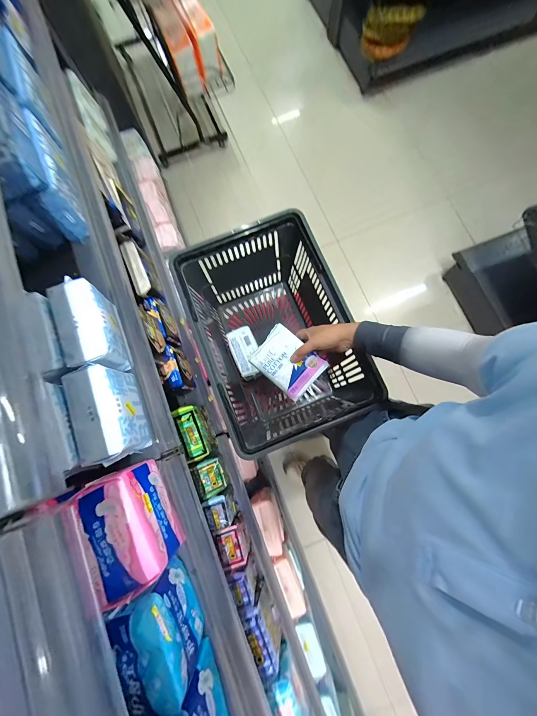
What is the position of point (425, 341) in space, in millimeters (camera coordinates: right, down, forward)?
(231, -24, 410)

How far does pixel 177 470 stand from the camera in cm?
41.9

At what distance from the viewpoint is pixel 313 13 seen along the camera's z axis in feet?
5.647

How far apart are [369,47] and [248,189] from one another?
0.903 m

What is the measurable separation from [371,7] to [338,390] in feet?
6.909

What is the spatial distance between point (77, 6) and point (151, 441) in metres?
1.413

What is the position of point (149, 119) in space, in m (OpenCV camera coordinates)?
(-0.608, -1.218, 1.421)

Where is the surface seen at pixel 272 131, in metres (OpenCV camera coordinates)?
(0.019, -1.235, 1.518)

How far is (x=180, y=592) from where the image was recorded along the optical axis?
1.118ft

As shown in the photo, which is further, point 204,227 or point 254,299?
point 204,227

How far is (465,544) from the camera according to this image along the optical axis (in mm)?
186

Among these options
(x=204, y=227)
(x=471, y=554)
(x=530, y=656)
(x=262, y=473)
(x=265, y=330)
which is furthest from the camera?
(x=204, y=227)

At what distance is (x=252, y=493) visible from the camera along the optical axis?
100.3cm

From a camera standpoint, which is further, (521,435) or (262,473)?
(262,473)

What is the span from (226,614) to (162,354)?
469mm

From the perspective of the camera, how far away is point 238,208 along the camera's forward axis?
1426mm

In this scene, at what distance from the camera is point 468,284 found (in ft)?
3.601

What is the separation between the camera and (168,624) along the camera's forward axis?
29.7 centimetres

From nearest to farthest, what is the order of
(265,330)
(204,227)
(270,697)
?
(270,697)
(265,330)
(204,227)

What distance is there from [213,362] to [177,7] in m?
1.366

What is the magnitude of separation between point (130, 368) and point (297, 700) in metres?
0.706

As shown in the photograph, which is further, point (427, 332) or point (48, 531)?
point (427, 332)

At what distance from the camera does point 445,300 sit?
122.4 cm
